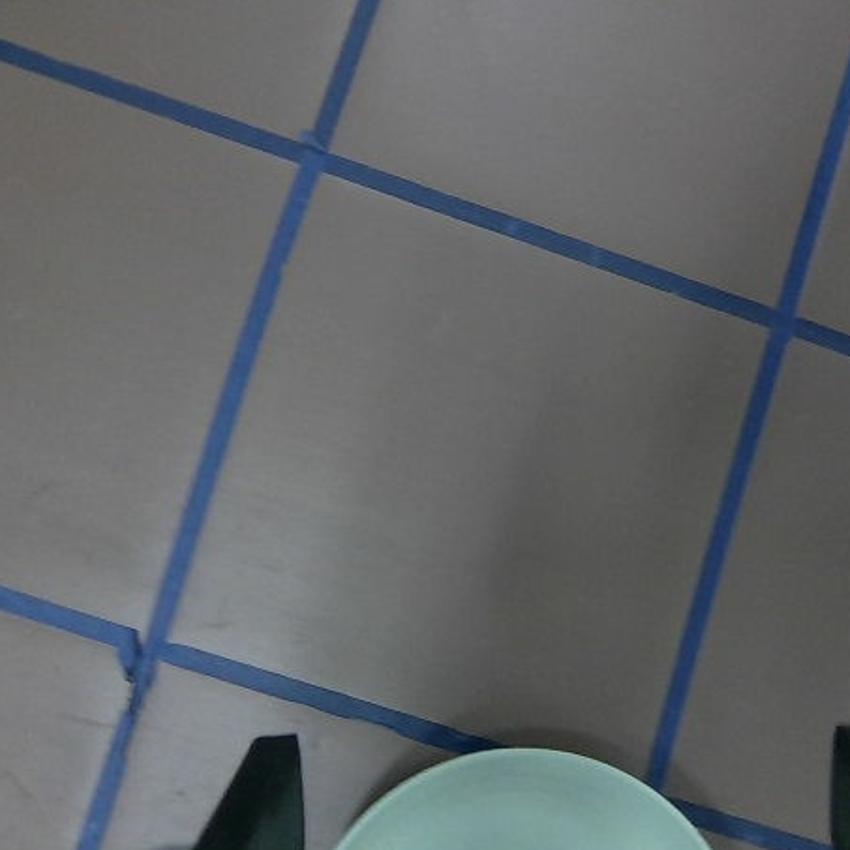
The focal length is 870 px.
The gripper's remaining advance to be level with the pale green plate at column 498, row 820 is 8.8 inches.
The sideways and vertical offset from the gripper's axis to the pale green plate is 0.5 inches left and 5.6 inches down.
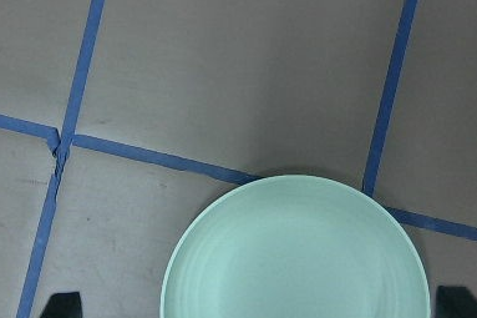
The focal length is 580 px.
The gripper's remaining advance to be level with the pale green plate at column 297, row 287 is 10.9 inches.
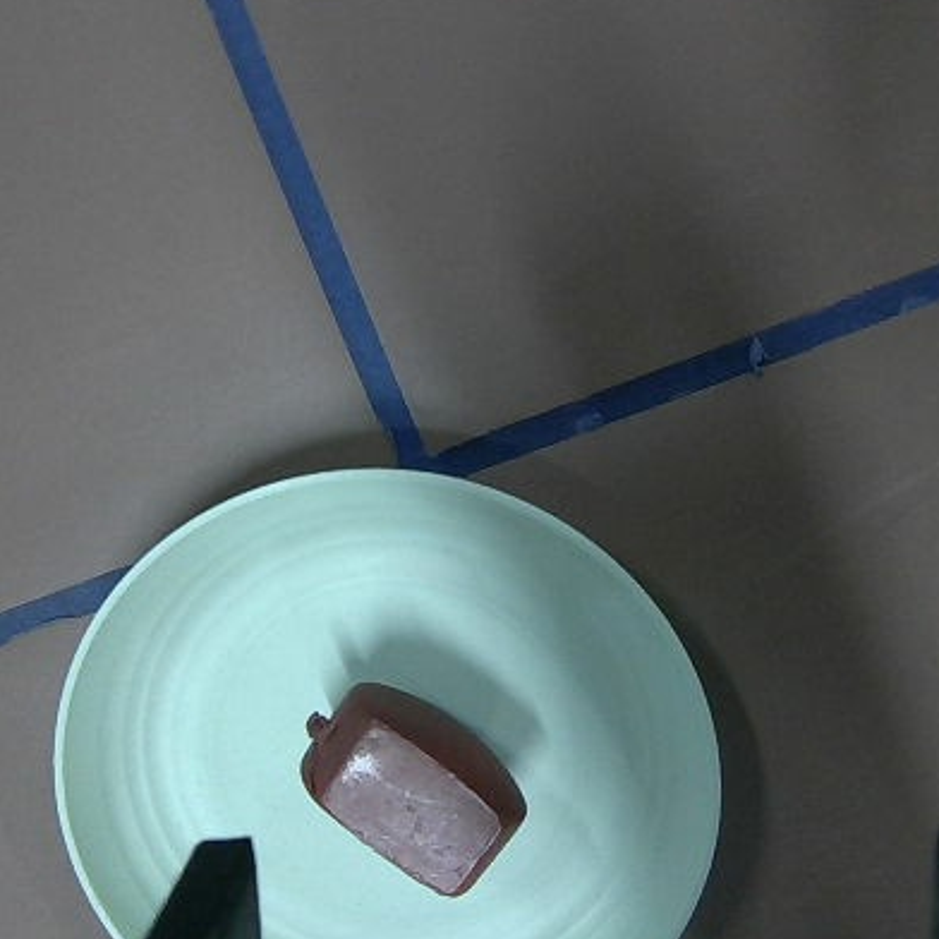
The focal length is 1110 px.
The gripper's remaining advance to be level with the pale green plate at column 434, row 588 is 7.0 inches.
